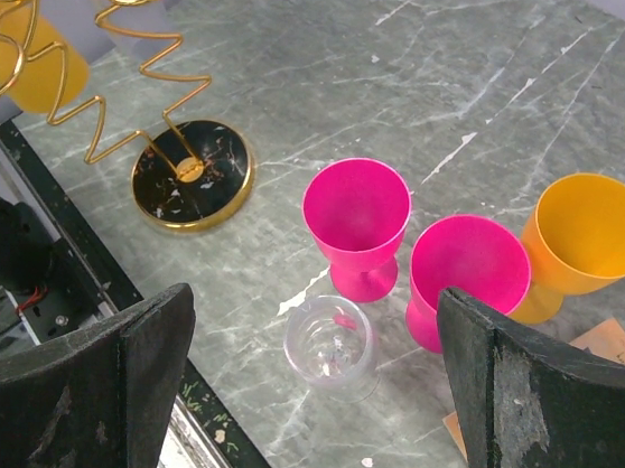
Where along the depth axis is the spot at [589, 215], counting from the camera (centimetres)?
Its depth is about 35.0 cm.

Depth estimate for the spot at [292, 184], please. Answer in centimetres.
It's roughly 54.8 cm from the lens.

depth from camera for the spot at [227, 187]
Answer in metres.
Close to 0.537 m.

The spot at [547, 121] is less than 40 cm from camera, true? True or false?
false

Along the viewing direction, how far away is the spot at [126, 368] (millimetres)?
Looks like 98 mm.

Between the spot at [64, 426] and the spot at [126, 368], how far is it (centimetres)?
~2.3 cm

